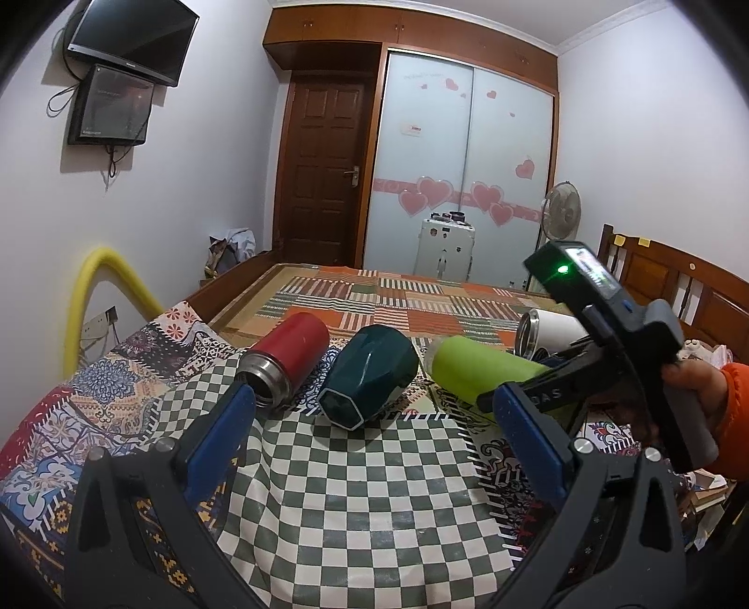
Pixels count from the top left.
Q: Jaw opening for the dark teal faceted cup @ (370, 374)?
A: 2.4 in
Q: depth from camera for the red cup @ (290, 356)
A: 9.5 in
Q: depth from camera for the white suitcase
A: 70.0 in
Q: Looking at this photo, is the patchwork mat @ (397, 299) or the dark teal faceted cup @ (370, 374) farther from where the picture was taken?
A: the patchwork mat
